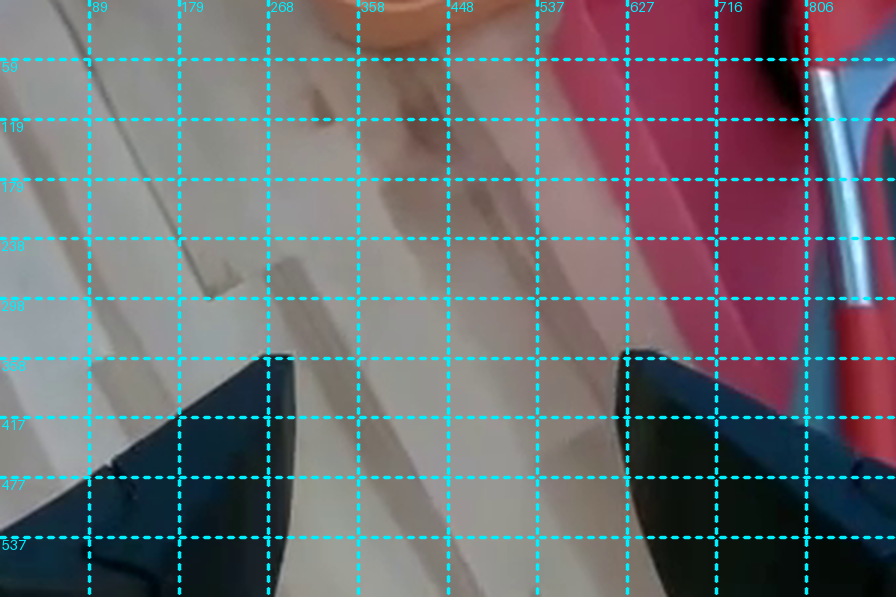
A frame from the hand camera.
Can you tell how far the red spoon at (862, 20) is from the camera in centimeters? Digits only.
36.2
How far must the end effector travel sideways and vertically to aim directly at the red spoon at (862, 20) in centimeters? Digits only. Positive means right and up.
18.8, 2.0
